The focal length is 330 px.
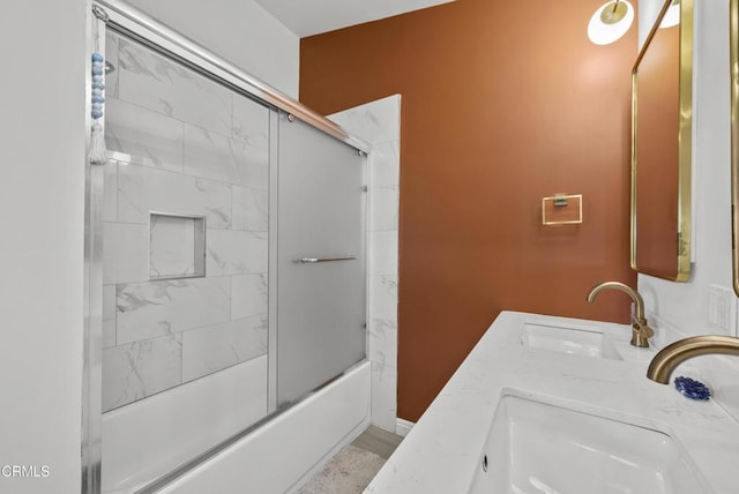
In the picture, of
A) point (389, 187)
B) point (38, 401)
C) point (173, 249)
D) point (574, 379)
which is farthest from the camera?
point (389, 187)

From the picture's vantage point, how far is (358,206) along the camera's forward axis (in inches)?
80.7

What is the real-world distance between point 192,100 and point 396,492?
190cm

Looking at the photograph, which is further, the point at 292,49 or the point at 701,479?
the point at 292,49

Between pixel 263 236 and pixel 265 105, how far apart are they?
0.82 m

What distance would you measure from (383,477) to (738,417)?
0.70m

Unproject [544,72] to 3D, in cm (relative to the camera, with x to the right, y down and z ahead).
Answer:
(85, -85, 159)

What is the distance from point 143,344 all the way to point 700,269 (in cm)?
200

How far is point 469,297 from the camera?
175 cm

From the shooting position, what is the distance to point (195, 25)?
1.72m

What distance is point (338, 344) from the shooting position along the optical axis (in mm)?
1881

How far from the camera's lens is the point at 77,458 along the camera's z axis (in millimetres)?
686

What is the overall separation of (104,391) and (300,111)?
1.47 metres

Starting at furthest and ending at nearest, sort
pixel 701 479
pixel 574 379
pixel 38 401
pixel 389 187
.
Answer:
1. pixel 389 187
2. pixel 574 379
3. pixel 38 401
4. pixel 701 479

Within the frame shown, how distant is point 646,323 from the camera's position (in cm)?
110

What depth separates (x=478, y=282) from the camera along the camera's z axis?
172 centimetres

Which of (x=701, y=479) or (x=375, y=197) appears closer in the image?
(x=701, y=479)

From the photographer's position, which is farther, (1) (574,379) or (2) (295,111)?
(2) (295,111)

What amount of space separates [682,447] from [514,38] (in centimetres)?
179

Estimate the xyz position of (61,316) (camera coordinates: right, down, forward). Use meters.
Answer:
(-0.60, 0.14, 0.64)

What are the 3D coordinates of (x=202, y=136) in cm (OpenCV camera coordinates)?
(-88, -58, 173)

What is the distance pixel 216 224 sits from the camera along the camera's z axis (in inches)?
70.9

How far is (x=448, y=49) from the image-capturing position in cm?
185
